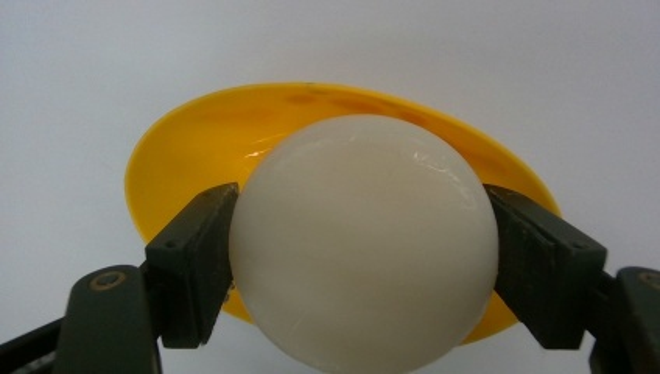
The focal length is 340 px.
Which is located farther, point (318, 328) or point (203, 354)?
point (203, 354)

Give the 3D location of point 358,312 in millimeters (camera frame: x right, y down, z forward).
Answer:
(7, 30, 80)

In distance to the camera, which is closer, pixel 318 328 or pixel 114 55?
pixel 318 328

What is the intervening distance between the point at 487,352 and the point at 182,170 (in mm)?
152

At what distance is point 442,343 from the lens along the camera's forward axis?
0.266 feet

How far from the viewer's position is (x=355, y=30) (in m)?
0.138

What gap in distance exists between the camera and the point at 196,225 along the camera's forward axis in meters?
0.074

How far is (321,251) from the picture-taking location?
0.261 feet

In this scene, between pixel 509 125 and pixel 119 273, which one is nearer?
pixel 119 273

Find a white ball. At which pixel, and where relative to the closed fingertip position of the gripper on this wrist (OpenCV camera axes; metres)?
[363, 240], offset (-0.001, 0.006, -0.034)

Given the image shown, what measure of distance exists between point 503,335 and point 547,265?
10.3 centimetres

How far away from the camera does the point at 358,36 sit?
0.454 ft

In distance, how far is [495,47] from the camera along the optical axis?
0.131 metres

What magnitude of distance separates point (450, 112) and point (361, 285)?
3.52 inches

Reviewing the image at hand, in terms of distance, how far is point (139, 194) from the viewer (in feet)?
0.360

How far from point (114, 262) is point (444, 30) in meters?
0.193

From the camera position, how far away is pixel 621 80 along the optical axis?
0.127 meters

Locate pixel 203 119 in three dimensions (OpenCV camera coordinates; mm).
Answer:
(-39, -21, 105)
